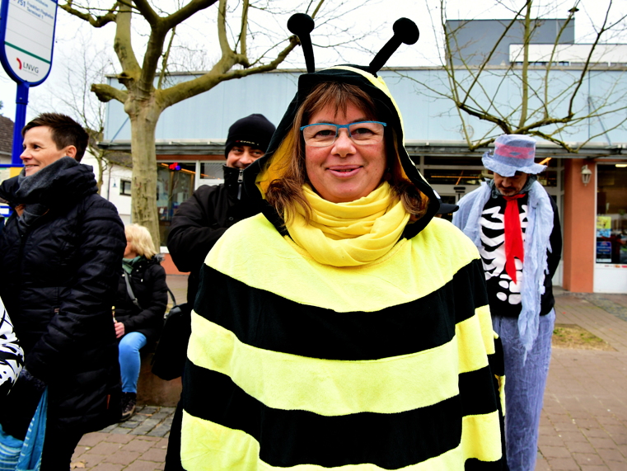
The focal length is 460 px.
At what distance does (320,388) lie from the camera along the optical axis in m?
1.28

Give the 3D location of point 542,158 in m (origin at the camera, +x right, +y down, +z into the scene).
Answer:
(5.42, -1.81, 10.82)

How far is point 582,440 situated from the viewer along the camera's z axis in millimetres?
3735

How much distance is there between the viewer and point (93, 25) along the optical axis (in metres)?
6.70

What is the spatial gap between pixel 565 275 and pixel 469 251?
38.4 ft

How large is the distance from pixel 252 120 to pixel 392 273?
1.36m

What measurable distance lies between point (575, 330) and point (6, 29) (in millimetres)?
8389

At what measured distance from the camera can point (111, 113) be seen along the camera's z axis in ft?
40.7

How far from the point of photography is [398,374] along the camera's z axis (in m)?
1.31

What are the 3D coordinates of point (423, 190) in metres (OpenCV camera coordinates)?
(0.36, -0.15, 1.49)

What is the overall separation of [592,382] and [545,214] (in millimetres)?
3357

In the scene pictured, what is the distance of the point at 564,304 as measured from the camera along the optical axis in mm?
9829

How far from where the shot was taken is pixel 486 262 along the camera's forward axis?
288 centimetres

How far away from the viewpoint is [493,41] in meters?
15.7

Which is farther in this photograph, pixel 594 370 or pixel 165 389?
pixel 594 370

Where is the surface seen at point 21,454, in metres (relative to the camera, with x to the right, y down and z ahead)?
(-1.36, 1.02, 2.11)

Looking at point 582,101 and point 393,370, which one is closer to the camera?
point 393,370

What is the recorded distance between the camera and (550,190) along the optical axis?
39.4 feet

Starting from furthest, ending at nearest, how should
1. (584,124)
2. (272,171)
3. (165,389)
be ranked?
(584,124) → (165,389) → (272,171)

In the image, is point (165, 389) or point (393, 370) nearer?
point (393, 370)

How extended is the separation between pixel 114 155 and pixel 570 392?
2087 cm

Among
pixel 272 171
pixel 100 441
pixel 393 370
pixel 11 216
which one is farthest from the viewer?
pixel 100 441

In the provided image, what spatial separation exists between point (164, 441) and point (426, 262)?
3.12 m
